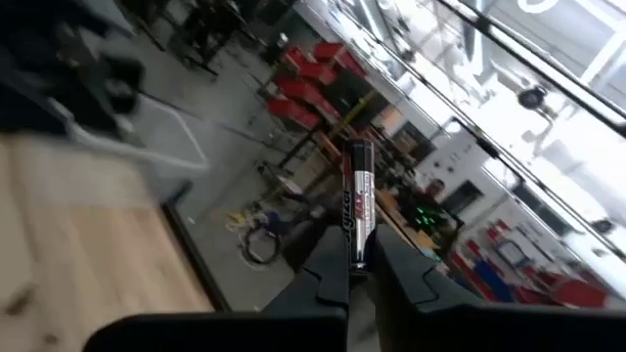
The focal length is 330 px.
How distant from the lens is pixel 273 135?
3774 millimetres

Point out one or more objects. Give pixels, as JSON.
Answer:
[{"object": "slim silvery cylindrical battery", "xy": [358, 204]}]

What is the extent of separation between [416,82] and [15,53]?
369.1 cm

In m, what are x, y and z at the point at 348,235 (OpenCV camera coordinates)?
(0.010, 0.017, 0.096)

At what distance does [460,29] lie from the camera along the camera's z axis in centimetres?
343.8

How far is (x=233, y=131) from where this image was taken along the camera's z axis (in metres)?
3.810

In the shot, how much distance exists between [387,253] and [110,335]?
6.0 cm

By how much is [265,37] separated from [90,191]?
4123mm

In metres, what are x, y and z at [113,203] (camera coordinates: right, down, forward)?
(-0.362, 0.049, 0.606)

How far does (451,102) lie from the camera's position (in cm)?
343.1

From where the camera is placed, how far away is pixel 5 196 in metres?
0.473

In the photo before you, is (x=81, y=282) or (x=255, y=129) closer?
(x=81, y=282)

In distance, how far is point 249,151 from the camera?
12.125 feet

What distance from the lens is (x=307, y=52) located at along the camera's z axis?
156.85 inches

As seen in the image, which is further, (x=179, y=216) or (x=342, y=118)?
(x=342, y=118)

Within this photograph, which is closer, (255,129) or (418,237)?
(418,237)

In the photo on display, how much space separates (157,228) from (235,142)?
3211mm

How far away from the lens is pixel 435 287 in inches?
2.51
